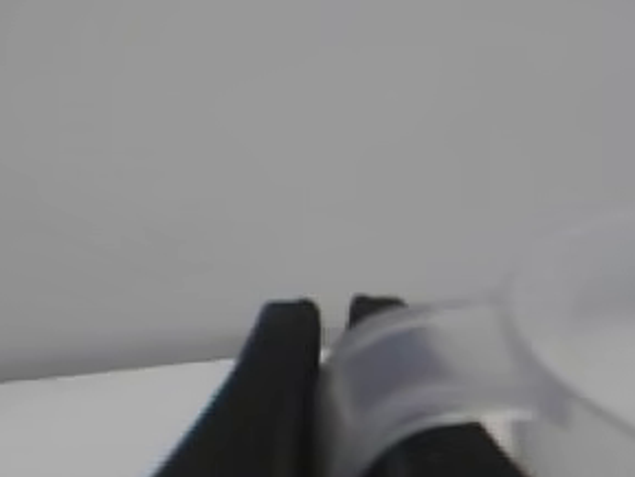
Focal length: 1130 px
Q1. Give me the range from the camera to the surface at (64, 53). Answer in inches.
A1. Approx. 12.5 in

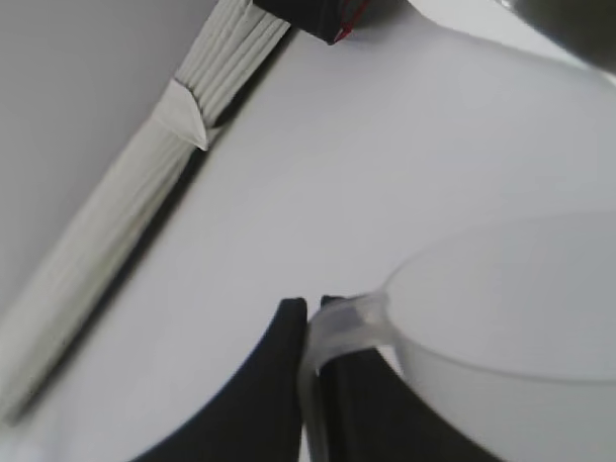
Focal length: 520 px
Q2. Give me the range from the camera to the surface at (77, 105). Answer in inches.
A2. Approx. 45.1 in

